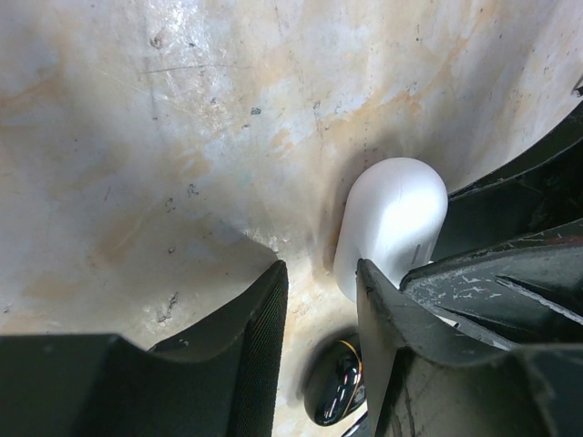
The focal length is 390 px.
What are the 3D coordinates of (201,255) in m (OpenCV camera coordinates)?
(-0.028, 0.012, 0.126)

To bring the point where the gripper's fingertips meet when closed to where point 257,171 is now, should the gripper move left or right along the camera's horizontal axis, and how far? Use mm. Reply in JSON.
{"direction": "left", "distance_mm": 21}

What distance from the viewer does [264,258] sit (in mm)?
144

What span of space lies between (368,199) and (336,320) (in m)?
0.08

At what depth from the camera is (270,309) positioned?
107 mm

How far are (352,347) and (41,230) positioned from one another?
0.498 feet

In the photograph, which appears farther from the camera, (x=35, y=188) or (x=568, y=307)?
(x=568, y=307)

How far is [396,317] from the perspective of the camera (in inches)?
3.60

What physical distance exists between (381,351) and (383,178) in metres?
0.07

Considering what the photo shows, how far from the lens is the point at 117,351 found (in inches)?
1.37

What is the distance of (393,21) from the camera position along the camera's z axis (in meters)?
0.12

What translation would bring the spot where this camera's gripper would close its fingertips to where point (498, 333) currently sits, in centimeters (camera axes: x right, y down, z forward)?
(7.1, 2.6, 0.0)

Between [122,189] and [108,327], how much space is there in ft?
0.14

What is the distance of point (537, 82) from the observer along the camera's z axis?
211mm

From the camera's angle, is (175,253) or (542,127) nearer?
(175,253)

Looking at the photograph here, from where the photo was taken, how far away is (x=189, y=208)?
0.374ft

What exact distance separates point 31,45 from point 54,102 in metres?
0.01

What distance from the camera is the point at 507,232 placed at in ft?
0.58

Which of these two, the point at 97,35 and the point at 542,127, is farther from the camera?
the point at 542,127

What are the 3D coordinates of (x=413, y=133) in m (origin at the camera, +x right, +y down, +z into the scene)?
(0.051, -0.036, 0.162)

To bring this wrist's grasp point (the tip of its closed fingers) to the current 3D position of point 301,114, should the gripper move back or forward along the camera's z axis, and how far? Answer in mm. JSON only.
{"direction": "back", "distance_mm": 27}

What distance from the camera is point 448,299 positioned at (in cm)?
14.6

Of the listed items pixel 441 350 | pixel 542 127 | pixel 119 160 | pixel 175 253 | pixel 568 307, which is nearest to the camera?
pixel 441 350

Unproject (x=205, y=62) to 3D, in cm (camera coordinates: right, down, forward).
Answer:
(-2.1, -3.8, 9.6)

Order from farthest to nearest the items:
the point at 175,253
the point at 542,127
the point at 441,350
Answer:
the point at 542,127 > the point at 175,253 > the point at 441,350

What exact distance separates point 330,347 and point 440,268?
0.09m

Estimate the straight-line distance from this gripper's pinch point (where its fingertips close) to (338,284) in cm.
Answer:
2.3
